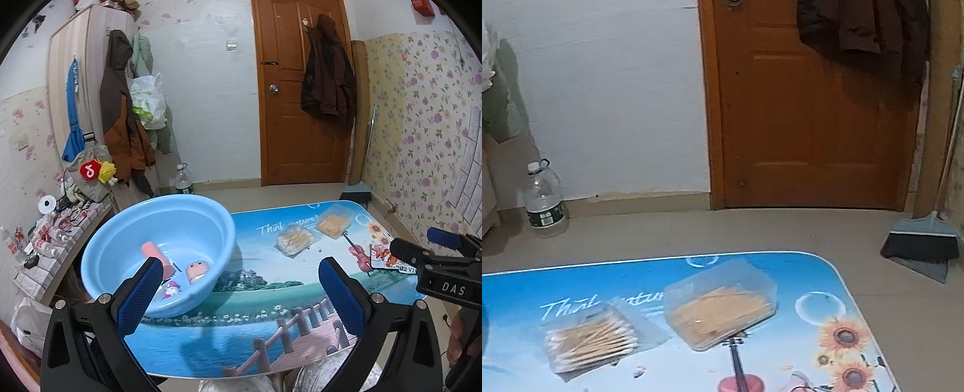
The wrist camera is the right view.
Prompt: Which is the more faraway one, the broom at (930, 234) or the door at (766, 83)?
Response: The door.

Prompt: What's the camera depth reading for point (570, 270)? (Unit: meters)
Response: 0.42 metres.

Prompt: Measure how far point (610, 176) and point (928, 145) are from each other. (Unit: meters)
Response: 1.37 metres.

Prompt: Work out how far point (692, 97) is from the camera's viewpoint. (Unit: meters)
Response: 1.55 metres.

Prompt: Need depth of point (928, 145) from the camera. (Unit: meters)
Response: 1.51 metres.

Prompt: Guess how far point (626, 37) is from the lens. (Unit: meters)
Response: 1.43 metres.

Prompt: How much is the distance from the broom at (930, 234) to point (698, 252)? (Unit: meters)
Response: 0.87 metres.

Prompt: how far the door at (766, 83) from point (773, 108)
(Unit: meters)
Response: 0.11 metres.

